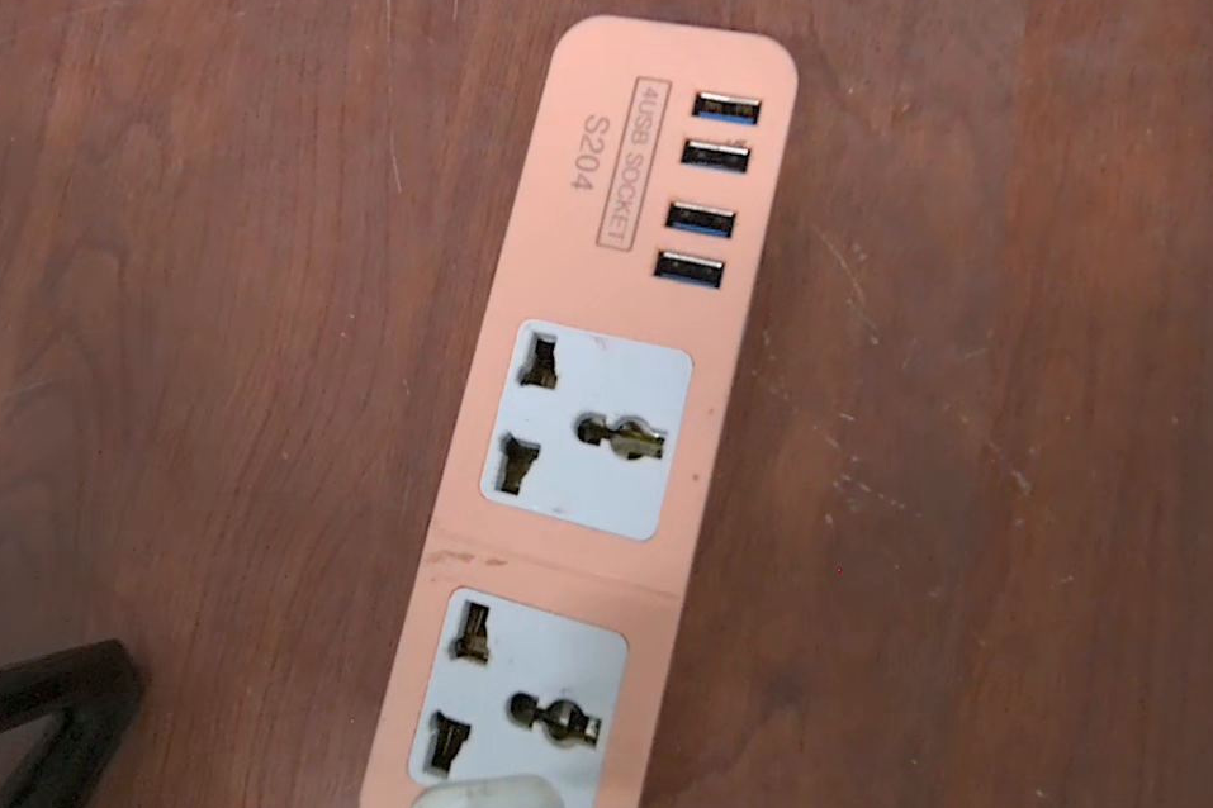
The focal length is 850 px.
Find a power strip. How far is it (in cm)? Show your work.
Position in the image: (529, 673)
Endpoints: (457, 423), (709, 482)
Span in the image = sqrt((709 - 457)**2 + (482 - 423)**2) = 259 px
Real span ~ 5.7 cm
Distance from the camera = focal length * real span / span in the image = 850 * 5.7 / 259 = 18.7 cm
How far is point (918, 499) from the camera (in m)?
0.178
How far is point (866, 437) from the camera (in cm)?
18.3
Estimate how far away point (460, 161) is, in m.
0.214
